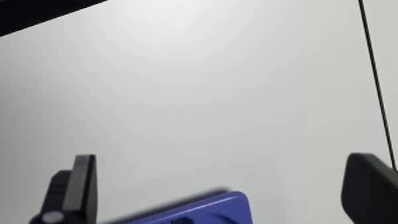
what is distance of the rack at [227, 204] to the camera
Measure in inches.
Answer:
24.2 in.
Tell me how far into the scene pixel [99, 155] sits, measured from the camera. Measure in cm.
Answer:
60.2 cm.
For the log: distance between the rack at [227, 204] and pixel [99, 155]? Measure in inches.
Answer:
7.2 in.
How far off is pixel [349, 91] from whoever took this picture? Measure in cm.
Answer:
68.9 cm.
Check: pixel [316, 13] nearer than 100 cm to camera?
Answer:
Yes.
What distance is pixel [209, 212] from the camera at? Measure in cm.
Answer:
61.2 cm.
